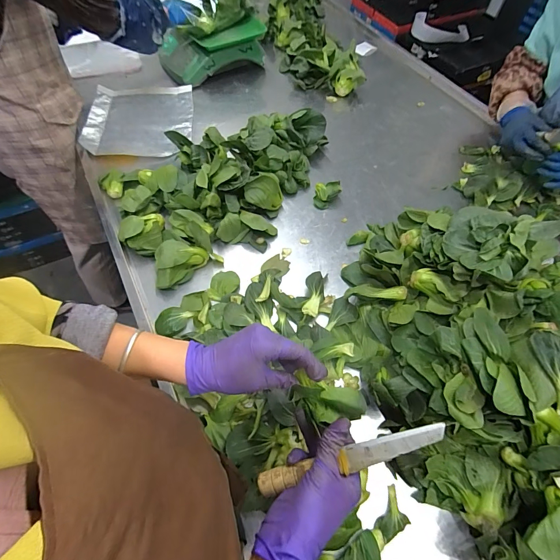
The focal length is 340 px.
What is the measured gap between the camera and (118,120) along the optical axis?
0.92 meters

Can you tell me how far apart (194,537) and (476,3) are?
8.084 feet

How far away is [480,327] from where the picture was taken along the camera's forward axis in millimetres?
458

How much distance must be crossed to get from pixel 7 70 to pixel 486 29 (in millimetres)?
2140

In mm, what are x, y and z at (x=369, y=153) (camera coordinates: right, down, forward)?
(236, -336, 887)

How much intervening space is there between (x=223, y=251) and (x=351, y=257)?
0.28m

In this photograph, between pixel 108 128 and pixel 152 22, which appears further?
pixel 108 128

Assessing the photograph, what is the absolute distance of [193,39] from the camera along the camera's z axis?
3.101 ft

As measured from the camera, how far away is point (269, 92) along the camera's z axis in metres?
1.07

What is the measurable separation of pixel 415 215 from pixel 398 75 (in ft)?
2.51

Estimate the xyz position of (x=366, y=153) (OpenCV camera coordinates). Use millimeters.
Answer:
(228, -334, 884)

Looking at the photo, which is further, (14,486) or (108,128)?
(108,128)

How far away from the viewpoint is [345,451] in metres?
0.36

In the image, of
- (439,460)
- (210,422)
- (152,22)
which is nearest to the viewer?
(439,460)

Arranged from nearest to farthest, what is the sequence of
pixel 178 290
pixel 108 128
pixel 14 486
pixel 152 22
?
pixel 14 486
pixel 178 290
pixel 152 22
pixel 108 128

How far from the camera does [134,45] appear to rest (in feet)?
2.59

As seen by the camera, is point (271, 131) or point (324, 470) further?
point (271, 131)

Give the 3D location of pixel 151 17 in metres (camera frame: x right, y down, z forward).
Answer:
(-0.305, -0.623, 0.796)

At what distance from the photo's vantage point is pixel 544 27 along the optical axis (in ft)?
2.55

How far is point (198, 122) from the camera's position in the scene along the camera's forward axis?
1037 mm

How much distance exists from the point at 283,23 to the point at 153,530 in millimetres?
1413

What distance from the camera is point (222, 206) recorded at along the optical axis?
0.74 metres

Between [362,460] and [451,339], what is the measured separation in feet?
0.67
